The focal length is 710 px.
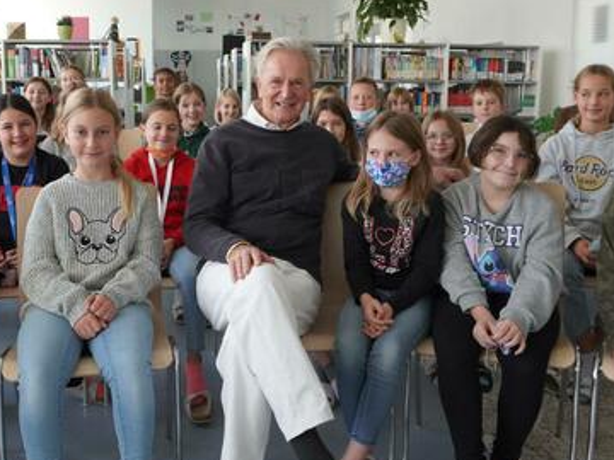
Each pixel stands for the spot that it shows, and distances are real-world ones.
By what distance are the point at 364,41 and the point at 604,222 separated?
4634mm

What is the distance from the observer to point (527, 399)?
188 centimetres

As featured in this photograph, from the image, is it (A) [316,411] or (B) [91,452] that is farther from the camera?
(B) [91,452]

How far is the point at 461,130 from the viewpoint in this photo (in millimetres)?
2881

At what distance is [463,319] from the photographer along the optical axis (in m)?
1.98

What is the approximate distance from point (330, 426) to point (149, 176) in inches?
46.0

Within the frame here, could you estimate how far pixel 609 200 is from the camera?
2.11 metres

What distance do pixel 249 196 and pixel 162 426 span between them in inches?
35.1

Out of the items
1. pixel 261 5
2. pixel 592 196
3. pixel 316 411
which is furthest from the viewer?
pixel 261 5

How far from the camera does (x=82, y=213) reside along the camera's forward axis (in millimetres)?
2002

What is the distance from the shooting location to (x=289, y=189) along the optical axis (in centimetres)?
213

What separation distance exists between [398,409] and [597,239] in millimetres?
1099

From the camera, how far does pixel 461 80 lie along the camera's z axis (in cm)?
655

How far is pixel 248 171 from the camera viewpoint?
2.13m

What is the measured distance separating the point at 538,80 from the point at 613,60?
1027 millimetres

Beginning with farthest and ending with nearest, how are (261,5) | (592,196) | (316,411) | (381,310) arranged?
(261,5) → (592,196) → (381,310) → (316,411)

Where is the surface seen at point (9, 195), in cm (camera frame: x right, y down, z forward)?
(-109, -13, 253)

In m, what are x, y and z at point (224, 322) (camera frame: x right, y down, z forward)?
(-0.23, 0.25, 1.92)

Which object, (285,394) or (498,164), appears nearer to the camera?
(285,394)

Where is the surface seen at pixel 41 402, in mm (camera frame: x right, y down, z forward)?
(-642, 418, 1707)

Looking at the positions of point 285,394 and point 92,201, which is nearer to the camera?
point 285,394

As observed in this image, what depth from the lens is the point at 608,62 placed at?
5707mm

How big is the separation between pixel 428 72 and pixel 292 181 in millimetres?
4716
